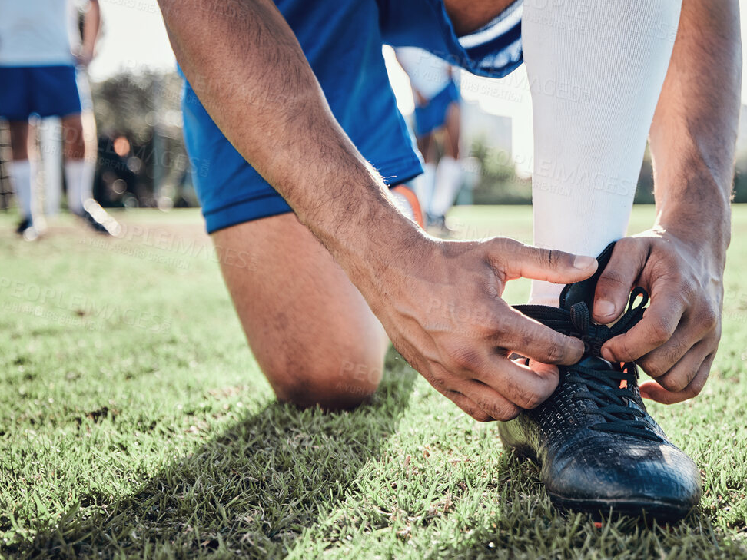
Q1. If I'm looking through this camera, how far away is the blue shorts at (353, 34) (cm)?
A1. 83.0 cm or so.

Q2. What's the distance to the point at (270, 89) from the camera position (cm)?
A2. Somewhere near 50.0 cm.

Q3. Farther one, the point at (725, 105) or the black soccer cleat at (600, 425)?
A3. the point at (725, 105)

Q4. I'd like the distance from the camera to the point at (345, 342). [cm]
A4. It's roughly 76.9 cm from the lens.

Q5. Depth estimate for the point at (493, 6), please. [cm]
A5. It's roughly 84.7 cm from the lens.

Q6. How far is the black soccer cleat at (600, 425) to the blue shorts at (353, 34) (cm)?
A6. Close to 49.2 cm.

